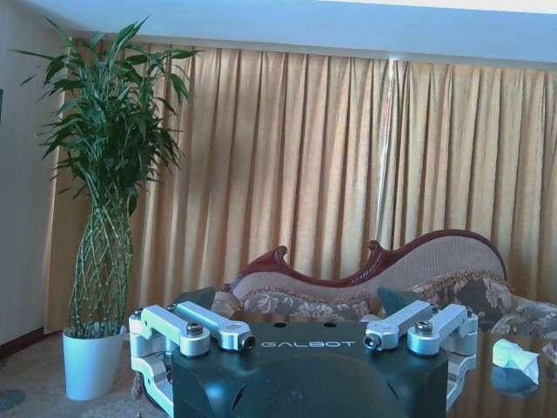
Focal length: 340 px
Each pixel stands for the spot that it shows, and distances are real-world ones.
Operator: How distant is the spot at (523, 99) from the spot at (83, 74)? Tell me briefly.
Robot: Straight line: 3.09 m.
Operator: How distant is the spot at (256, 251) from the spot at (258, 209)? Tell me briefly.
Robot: Straight line: 0.32 m.
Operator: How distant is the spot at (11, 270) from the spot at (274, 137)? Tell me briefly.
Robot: Straight line: 2.05 m.
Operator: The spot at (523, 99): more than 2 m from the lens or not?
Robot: yes
